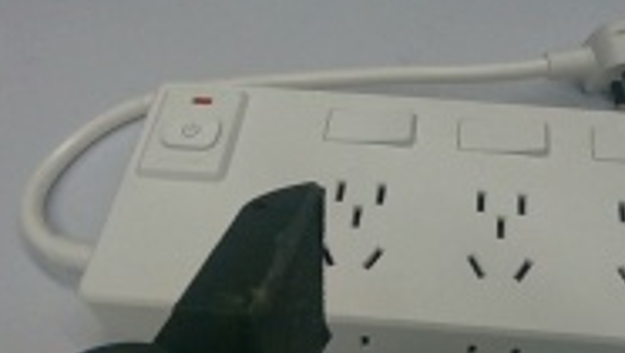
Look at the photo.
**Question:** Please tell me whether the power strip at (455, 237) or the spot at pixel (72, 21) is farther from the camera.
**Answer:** the spot at pixel (72, 21)

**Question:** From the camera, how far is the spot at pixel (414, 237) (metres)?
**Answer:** 0.217 m

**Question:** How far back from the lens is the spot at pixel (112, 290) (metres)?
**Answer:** 0.220 m

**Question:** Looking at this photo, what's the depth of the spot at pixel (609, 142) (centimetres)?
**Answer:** 22.8 cm

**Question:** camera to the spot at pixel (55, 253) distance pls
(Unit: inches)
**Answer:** 9.7 in

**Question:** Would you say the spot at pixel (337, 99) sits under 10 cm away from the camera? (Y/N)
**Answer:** N

